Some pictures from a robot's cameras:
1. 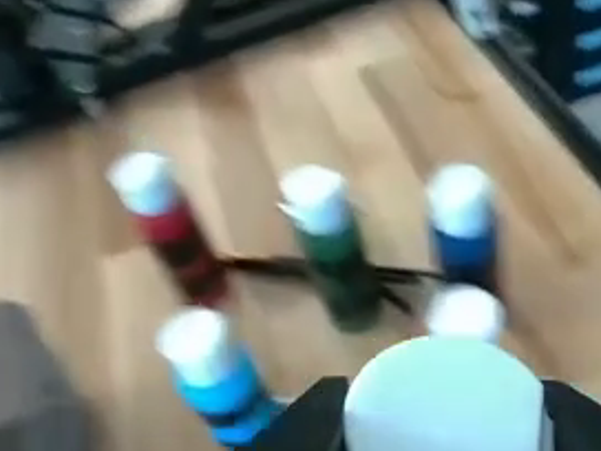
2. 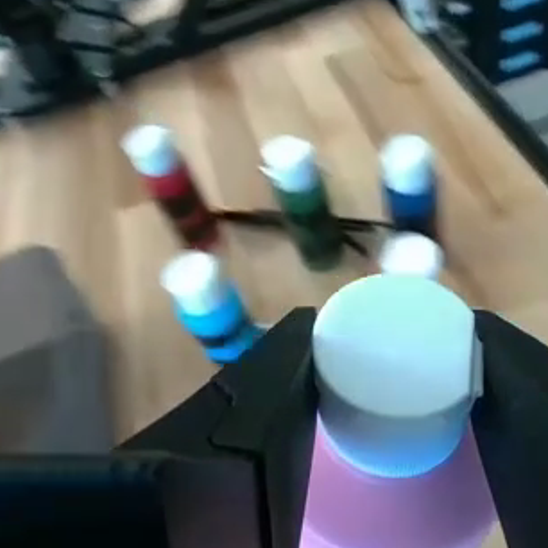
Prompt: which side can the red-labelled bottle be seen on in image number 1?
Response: left

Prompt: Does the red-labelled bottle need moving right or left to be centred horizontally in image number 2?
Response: right

